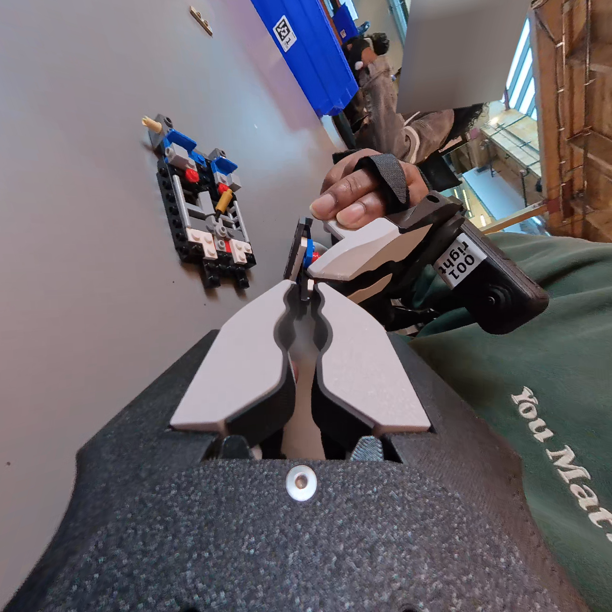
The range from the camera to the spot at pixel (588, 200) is 170.5 inches.
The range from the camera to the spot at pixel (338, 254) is 5.3 inches.
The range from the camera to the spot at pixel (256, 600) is 1.4 inches.
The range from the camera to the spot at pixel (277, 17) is 18.7 inches.
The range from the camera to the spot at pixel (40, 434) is 3.1 inches.
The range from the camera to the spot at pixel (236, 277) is 6.7 inches.
